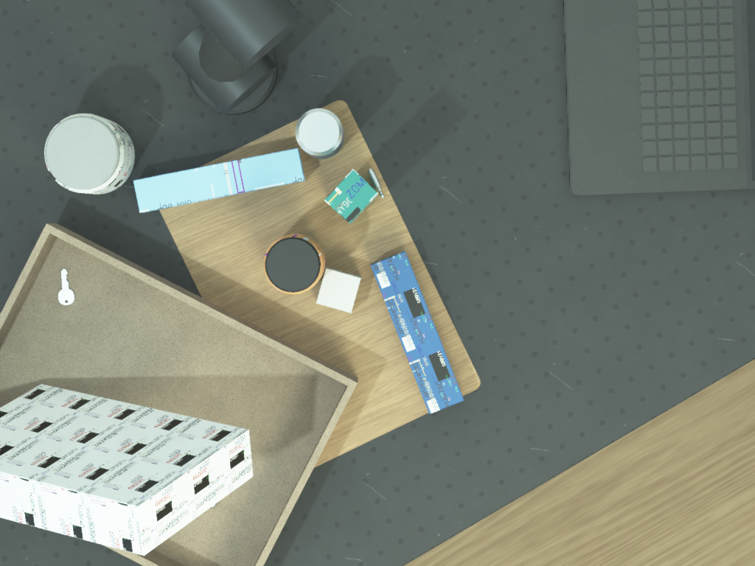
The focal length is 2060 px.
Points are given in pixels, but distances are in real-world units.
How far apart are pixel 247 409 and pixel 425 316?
0.789 feet

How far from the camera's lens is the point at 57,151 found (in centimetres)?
230.2

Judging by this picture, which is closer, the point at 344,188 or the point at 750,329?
the point at 344,188

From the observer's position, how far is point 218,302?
2437mm

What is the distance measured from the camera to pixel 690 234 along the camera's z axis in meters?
2.435

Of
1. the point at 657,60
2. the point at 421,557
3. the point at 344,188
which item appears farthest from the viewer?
the point at 421,557

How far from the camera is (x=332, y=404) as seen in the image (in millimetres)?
2438

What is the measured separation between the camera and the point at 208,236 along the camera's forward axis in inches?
95.85

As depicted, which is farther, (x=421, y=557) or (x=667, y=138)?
(x=421, y=557)

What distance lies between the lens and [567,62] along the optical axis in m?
2.417

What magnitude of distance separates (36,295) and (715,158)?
0.815 metres

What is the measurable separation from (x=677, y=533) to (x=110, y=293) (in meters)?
1.058

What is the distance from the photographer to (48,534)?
2446 millimetres

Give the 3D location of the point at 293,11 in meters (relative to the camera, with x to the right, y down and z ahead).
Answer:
(-0.083, -0.268, 2.033)

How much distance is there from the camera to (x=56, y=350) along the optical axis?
7.992 feet

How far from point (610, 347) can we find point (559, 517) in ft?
2.266

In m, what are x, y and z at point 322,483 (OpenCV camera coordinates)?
(-0.065, 0.237, 2.444)
